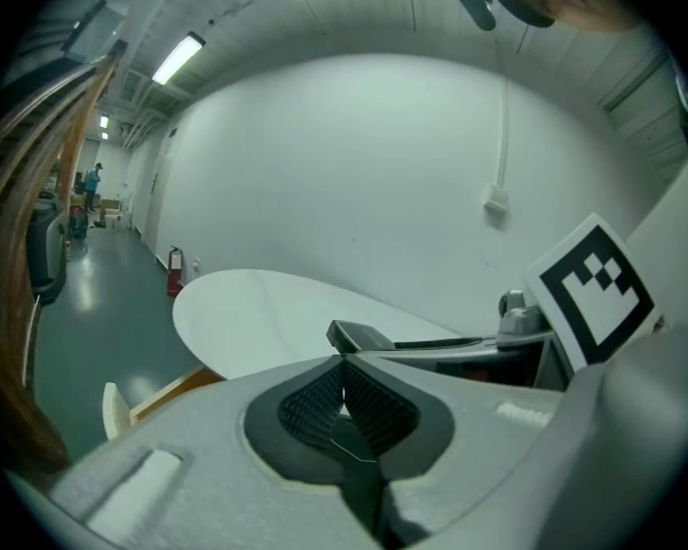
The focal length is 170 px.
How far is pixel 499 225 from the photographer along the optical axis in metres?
0.543

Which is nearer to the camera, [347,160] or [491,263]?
[491,263]

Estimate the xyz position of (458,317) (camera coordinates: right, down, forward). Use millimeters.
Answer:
(481, 181, 638)

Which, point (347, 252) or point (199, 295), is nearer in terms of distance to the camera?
point (199, 295)

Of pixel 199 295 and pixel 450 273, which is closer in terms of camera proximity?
pixel 199 295

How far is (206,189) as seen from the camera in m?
1.093

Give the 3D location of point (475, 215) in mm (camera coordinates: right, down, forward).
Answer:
(530, -240, 574)

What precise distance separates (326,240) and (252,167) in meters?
0.725

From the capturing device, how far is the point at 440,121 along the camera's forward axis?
1.834ft

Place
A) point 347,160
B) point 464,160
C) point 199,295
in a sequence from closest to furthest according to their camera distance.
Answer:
point 199,295
point 464,160
point 347,160

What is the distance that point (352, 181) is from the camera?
72.4 cm

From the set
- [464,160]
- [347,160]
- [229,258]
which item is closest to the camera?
[464,160]

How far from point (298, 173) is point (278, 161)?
0.574 feet

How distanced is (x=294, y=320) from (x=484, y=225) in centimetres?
77.2

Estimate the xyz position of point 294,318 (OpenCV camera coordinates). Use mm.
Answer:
(-124, 110, 422)

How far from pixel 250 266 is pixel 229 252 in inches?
9.00

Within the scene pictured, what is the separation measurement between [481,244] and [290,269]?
0.890m

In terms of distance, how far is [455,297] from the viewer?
0.637 meters

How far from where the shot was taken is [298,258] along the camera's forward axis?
0.855 metres

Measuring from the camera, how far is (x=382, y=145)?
25.96 inches

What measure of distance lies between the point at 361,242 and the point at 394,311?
0.324 m

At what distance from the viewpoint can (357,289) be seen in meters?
0.771

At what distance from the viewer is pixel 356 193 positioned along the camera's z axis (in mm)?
725
